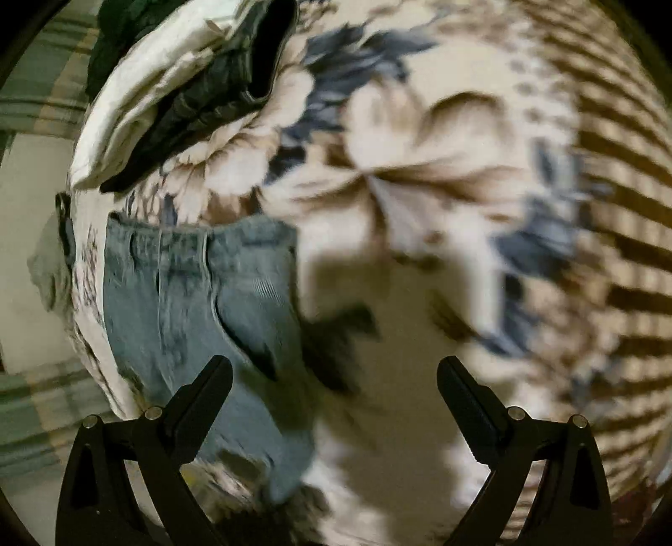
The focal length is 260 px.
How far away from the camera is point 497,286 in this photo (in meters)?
0.099

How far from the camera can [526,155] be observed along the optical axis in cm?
8.1

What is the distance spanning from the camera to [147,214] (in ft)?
0.773

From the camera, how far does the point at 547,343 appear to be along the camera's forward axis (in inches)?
3.51

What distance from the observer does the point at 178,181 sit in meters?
0.205

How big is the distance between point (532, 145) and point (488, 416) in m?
0.115

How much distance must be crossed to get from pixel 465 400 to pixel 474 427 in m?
0.011

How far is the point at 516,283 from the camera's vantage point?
0.095m

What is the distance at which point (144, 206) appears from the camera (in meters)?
0.239

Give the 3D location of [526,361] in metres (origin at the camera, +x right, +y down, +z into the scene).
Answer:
(0.094, 0.038, 0.094)

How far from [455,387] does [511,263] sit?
0.060 meters

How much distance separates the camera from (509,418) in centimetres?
5.5

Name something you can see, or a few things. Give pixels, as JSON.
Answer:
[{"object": "pants", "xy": [189, 303]}, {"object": "bedspread", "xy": [420, 201]}]

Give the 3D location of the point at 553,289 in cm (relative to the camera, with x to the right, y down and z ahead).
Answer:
(10.2, 0.3, 8.6)

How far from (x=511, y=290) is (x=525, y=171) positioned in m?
0.055
